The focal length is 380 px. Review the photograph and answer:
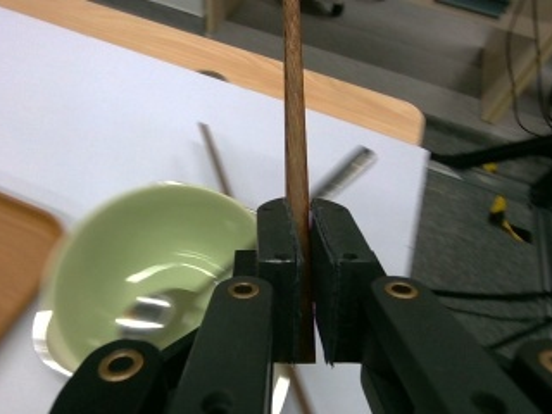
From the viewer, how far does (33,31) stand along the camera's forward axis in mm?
413

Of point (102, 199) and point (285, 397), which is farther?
point (102, 199)

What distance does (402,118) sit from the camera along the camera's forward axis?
0.432 m

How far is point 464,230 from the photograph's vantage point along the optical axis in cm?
111.7

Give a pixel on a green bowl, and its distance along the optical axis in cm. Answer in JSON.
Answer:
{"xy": [161, 250], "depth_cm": 24.8}

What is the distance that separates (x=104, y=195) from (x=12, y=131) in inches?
4.51

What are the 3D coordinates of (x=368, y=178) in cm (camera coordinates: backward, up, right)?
(-34.4, 2.6, 8.4)

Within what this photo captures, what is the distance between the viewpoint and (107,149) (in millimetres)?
326

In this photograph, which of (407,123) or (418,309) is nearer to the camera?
(418,309)

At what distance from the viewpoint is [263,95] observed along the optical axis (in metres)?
0.395

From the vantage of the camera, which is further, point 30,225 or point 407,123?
point 407,123

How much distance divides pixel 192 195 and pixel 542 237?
1.246 metres

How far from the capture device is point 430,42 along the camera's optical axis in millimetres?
1724

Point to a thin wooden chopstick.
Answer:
(295, 130)

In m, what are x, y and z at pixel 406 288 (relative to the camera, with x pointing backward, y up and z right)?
(-0.072, -0.016, 0.025)

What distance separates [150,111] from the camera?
0.360m

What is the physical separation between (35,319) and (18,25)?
361 millimetres

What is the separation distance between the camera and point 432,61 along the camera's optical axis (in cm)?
162.9

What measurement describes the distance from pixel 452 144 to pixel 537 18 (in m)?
0.423
